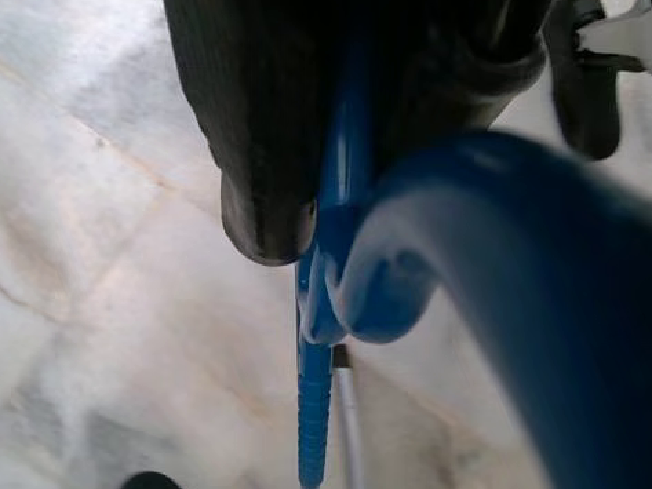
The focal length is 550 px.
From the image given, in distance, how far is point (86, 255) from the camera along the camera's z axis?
1.958ft

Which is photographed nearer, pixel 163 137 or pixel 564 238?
pixel 564 238

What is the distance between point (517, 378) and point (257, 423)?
612 mm

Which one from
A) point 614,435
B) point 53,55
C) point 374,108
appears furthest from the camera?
point 53,55

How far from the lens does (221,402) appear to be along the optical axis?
0.619 m

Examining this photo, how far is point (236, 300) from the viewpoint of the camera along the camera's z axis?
616 millimetres

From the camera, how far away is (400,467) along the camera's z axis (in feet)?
2.129

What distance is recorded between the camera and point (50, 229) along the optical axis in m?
0.592

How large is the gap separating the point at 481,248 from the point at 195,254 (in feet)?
1.885

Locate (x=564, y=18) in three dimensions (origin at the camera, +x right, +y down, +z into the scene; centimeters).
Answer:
(25.9, -24.5, 60.9)

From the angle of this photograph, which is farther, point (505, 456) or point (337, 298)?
point (505, 456)

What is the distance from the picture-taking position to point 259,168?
0.232 feet

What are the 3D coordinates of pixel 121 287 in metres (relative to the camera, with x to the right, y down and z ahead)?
(-0.228, 0.048, 0.602)

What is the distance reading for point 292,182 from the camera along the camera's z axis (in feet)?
0.235

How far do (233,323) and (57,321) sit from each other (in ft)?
0.641

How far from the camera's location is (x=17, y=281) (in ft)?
1.938

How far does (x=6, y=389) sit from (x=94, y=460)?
12.7cm

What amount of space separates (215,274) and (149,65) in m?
0.236

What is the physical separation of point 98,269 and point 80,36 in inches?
9.73

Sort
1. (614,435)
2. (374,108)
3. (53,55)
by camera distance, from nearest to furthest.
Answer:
(614,435) → (374,108) → (53,55)

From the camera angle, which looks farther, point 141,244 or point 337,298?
point 141,244

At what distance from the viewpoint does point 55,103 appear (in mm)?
586

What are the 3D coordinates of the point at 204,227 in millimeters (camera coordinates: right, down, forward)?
(-135, -18, 609)
